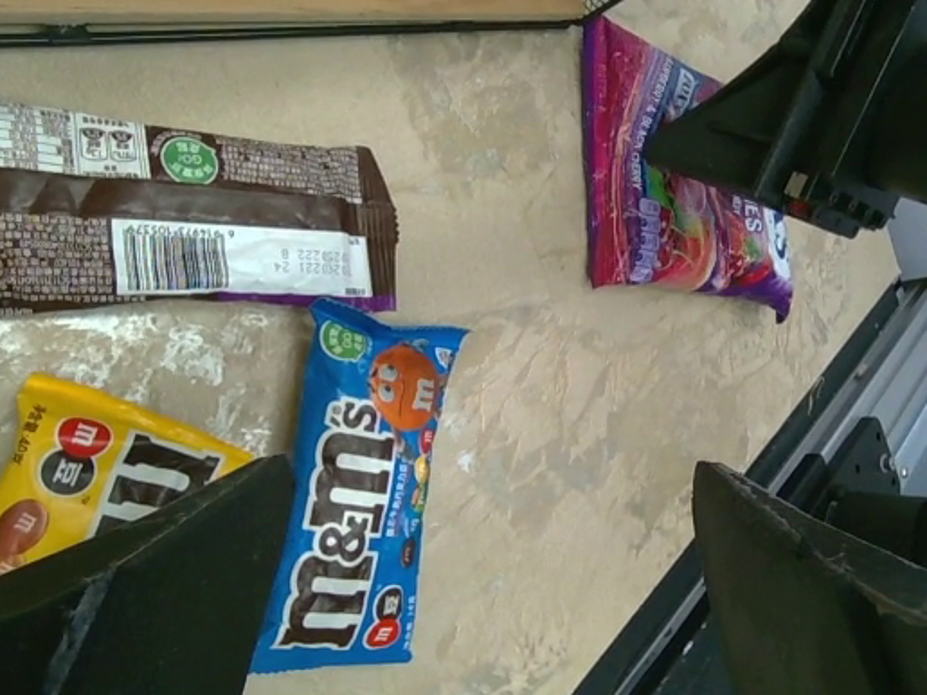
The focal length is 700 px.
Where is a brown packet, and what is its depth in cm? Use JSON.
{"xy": [71, 209], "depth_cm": 19.3}
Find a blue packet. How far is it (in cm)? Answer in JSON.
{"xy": [342, 604], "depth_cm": 22.9}
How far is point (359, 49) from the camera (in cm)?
27.0
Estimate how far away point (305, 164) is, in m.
0.242
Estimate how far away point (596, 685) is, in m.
0.330
